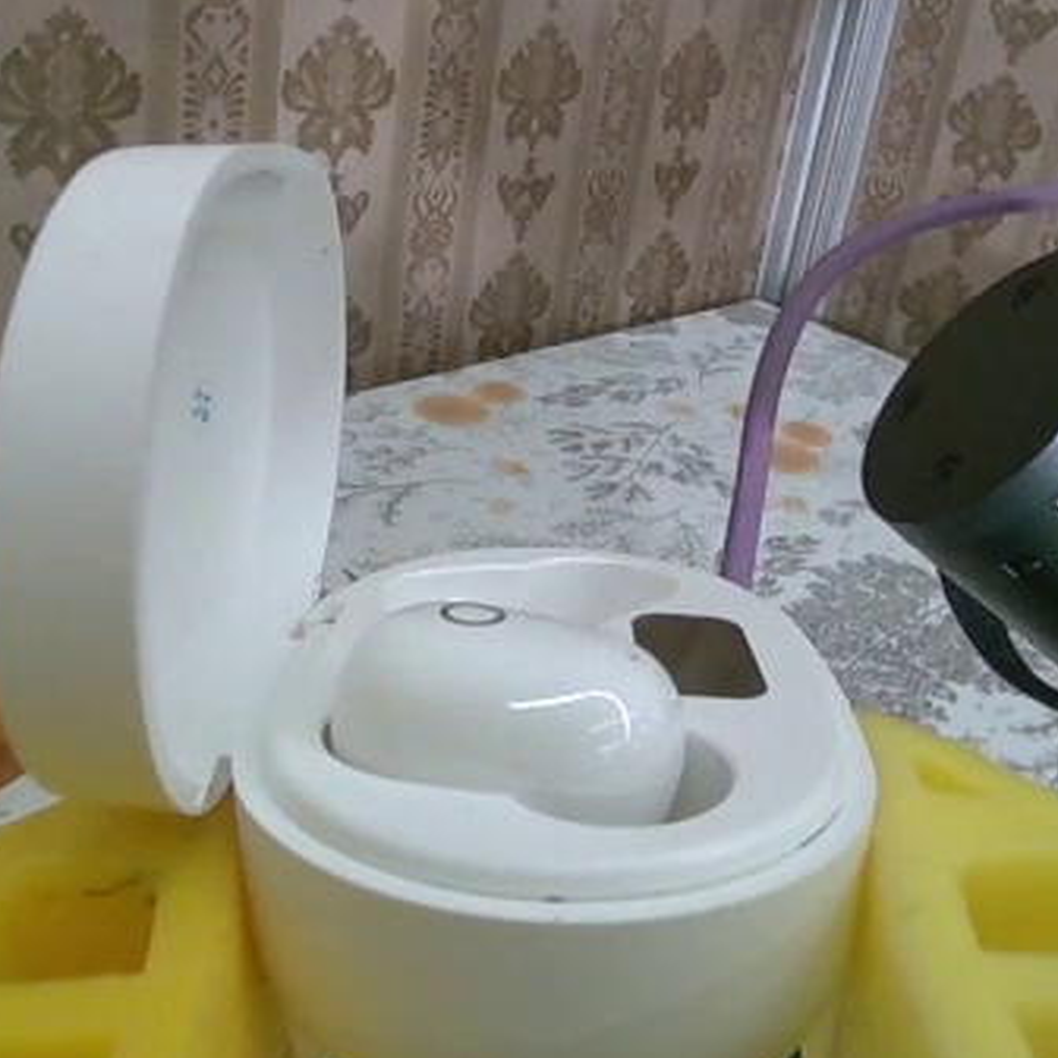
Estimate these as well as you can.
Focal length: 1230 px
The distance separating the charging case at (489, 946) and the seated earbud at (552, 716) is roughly 0.013 m.
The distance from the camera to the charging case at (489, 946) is 0.059 m.
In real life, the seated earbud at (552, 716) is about 0.021 m long.
